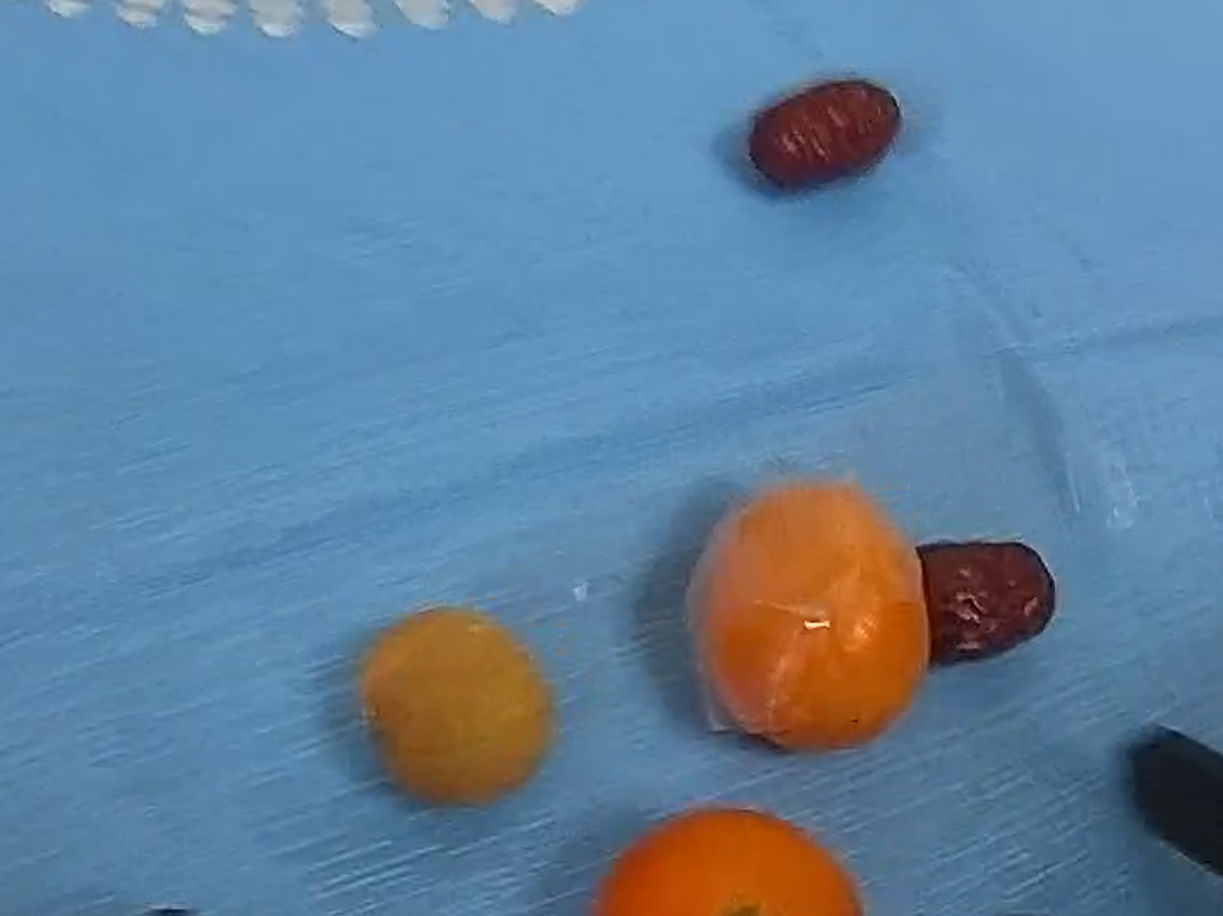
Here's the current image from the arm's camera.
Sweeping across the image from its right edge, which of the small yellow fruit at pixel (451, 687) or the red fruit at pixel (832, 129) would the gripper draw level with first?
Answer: The red fruit.
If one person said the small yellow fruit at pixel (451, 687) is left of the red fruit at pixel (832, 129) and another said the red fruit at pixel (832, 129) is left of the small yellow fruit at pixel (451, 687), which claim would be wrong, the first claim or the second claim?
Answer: The second claim.
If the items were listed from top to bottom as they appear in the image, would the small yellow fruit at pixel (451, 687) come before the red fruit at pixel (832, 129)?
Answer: No.
